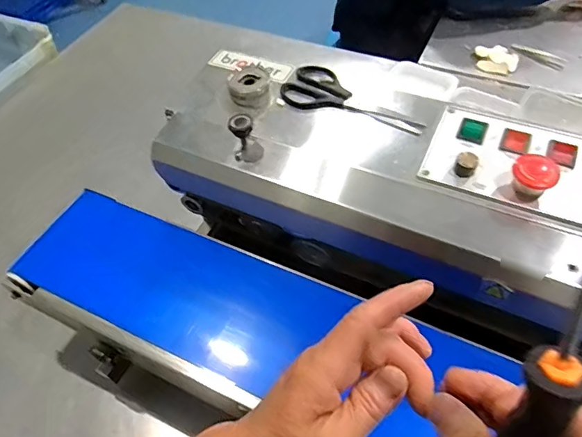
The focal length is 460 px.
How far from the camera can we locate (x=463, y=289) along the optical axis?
0.414 metres

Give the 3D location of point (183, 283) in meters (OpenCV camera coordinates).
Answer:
(-0.136, 0.082, 0.576)

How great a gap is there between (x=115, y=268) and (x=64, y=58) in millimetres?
728

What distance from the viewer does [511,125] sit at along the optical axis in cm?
46.5

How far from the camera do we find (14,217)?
825 millimetres

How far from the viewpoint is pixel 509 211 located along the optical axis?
1.346 feet

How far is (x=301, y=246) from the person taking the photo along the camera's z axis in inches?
20.04

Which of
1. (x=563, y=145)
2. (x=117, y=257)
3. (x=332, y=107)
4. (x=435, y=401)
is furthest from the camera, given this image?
(x=117, y=257)

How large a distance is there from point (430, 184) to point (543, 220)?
0.333ft

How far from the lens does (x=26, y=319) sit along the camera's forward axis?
0.669 metres

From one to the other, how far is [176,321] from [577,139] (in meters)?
0.487

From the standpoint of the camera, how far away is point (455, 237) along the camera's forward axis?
418 mm

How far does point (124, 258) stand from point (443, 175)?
0.388m

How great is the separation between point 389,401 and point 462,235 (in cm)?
21.6

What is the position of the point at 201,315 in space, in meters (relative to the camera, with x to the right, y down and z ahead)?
(-0.112, 0.121, 0.571)

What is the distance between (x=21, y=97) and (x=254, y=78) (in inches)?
28.86

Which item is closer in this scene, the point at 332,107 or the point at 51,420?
the point at 332,107

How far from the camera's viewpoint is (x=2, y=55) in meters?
1.251

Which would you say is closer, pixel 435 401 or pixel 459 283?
pixel 435 401

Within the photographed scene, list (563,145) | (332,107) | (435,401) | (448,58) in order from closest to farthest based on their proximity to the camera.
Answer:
(435,401)
(563,145)
(332,107)
(448,58)

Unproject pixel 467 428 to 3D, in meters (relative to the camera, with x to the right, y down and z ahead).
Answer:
(0.083, 0.099, 0.215)

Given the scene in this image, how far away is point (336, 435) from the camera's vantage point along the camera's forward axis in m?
0.230

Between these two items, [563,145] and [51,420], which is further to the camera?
[51,420]
